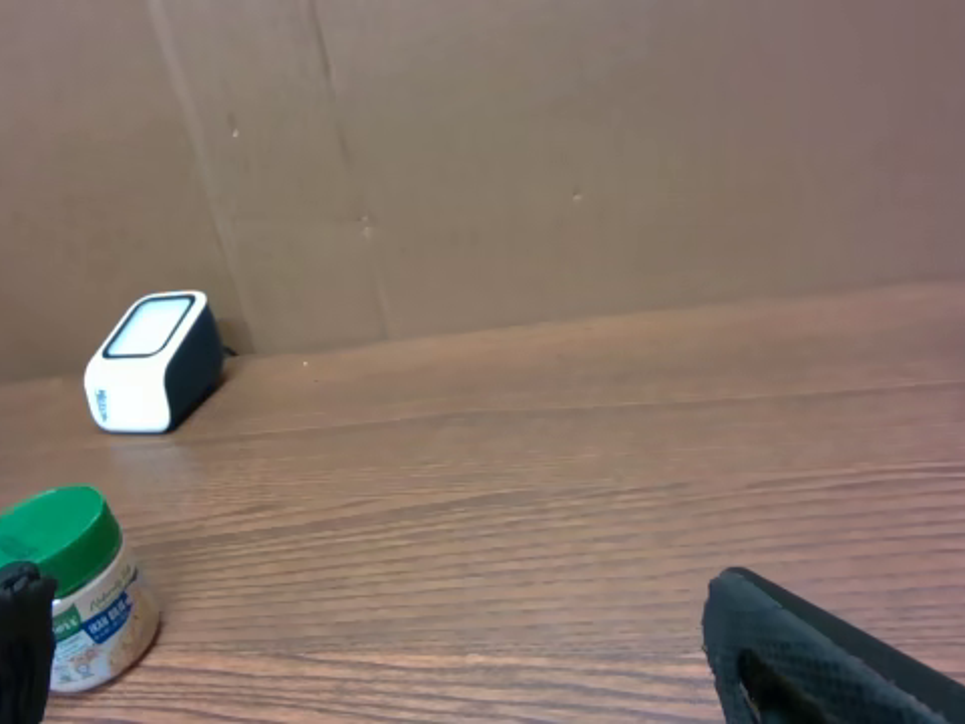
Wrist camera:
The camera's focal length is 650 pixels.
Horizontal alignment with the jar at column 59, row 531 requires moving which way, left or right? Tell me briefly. I'd say left.
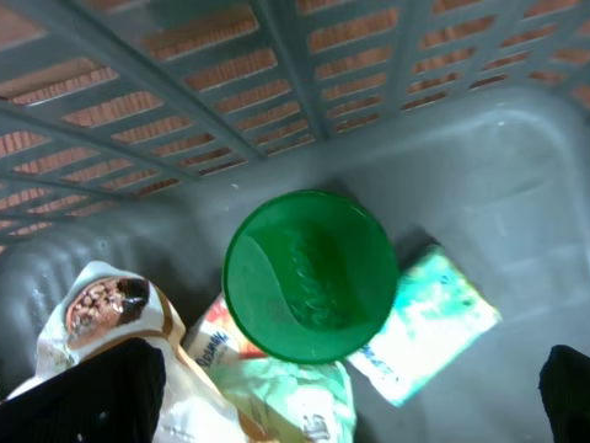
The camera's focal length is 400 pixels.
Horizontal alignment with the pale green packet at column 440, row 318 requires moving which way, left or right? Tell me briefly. I'd say right.
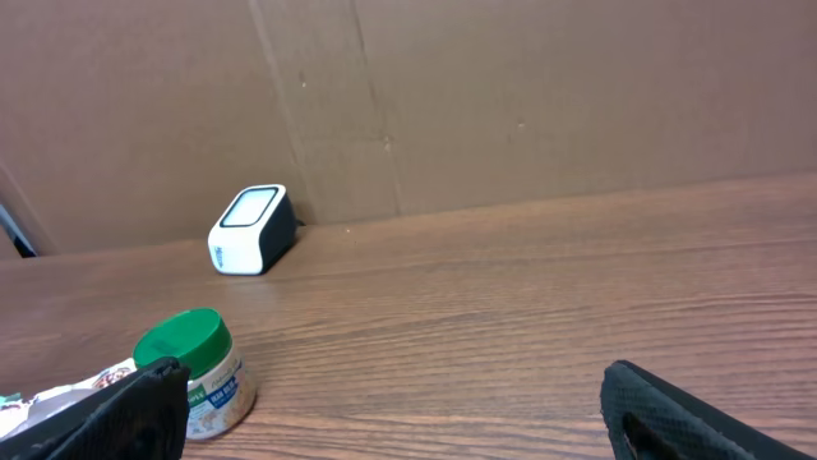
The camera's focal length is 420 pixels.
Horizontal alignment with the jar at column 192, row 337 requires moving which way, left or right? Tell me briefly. I'd say left.
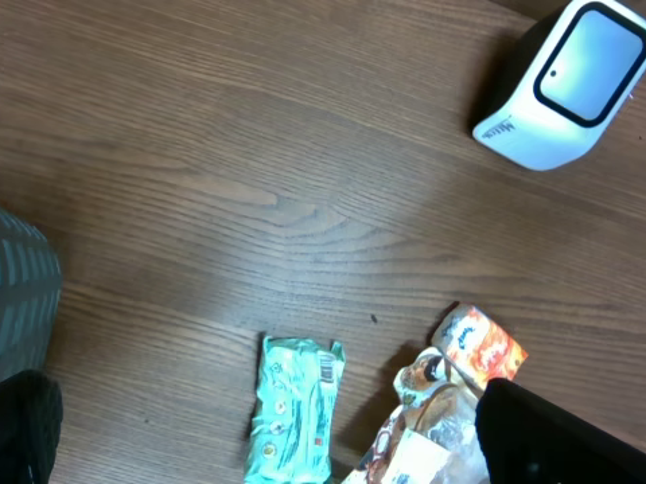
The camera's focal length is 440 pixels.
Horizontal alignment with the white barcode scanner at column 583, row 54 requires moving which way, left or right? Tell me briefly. I'd say right.
